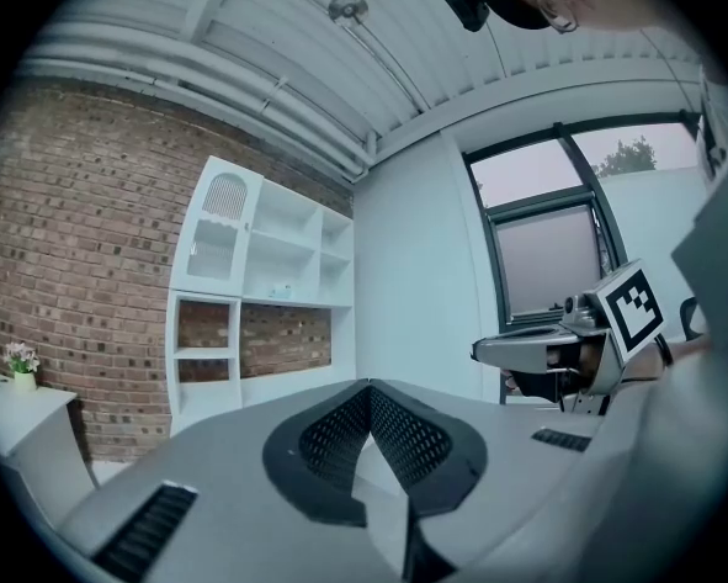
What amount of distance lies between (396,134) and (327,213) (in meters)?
1.070

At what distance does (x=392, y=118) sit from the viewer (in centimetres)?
128.7

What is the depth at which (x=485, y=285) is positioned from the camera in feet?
3.150

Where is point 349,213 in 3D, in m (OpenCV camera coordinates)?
(-0.150, -0.770, 1.757)

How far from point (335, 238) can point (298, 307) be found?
1.933 ft

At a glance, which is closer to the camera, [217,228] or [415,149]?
[217,228]

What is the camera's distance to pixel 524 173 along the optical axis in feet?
3.280

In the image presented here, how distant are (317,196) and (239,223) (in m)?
0.913

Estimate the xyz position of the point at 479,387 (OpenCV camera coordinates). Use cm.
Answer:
(67.4, 57.2, 91.6)

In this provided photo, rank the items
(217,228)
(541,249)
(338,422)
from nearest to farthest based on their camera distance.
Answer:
(338,422), (217,228), (541,249)

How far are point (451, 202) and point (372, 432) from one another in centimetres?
141.0

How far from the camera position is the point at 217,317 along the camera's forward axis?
0.874 metres

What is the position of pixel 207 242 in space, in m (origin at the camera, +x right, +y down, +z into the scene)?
(-0.657, -0.202, 0.638)

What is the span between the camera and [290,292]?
942 millimetres

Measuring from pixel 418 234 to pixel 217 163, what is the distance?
128.6 cm

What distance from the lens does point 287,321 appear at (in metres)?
1.199

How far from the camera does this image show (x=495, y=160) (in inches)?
45.03

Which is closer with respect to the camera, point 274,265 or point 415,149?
point 274,265

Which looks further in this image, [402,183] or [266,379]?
[402,183]

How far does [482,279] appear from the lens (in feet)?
3.205

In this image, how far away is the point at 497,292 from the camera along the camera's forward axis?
1032mm

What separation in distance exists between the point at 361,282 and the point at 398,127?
1.503m

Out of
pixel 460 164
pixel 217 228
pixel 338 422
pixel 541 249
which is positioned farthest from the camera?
pixel 460 164
